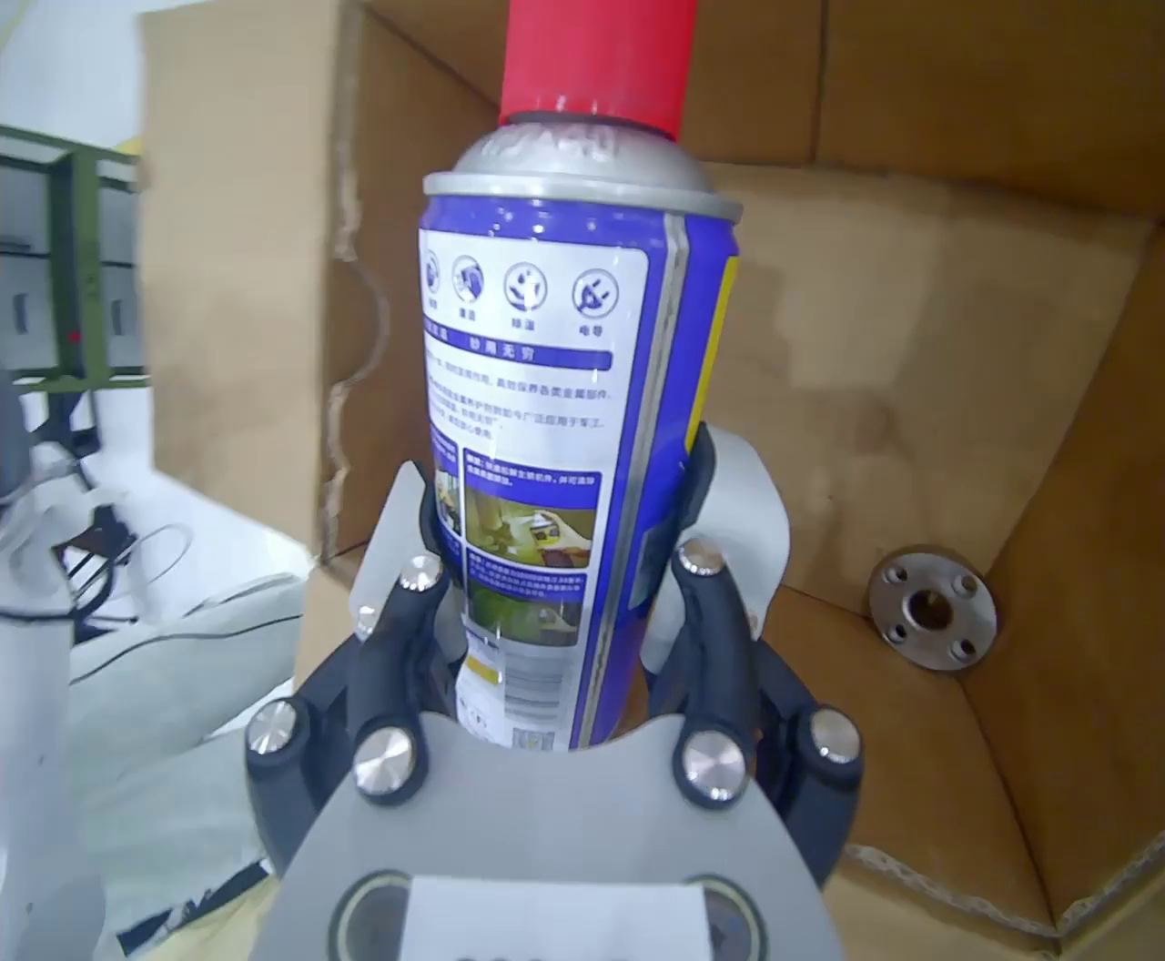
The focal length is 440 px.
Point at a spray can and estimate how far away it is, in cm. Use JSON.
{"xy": [580, 248], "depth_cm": 6.6}
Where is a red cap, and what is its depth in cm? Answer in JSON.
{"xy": [596, 58], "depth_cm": 6.6}
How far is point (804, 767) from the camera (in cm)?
6.4
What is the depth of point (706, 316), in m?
0.08
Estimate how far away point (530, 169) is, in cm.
6.9
